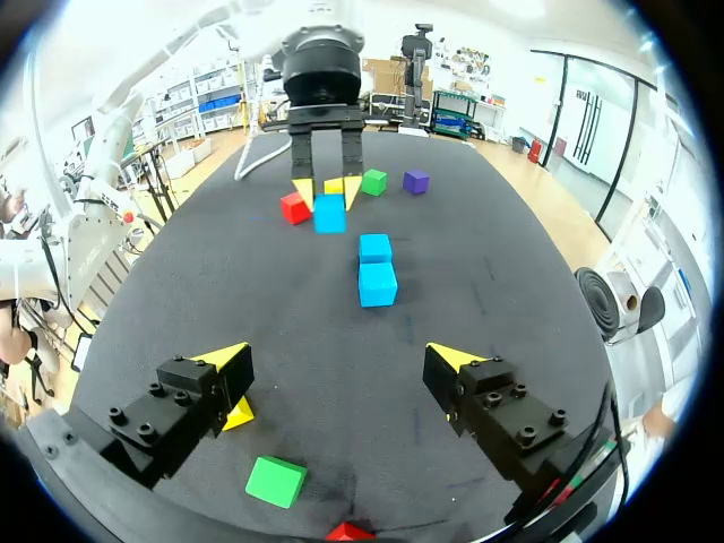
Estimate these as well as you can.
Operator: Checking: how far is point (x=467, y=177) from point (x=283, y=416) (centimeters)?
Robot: 51.6 centimeters
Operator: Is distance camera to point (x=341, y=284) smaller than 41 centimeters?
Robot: yes
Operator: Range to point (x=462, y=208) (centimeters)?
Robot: 34.9 centimeters
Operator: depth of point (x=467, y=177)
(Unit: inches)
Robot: 17.2 inches
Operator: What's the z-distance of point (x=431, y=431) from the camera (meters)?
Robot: 0.141 meters
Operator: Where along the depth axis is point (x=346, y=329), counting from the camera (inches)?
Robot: 8.2 inches
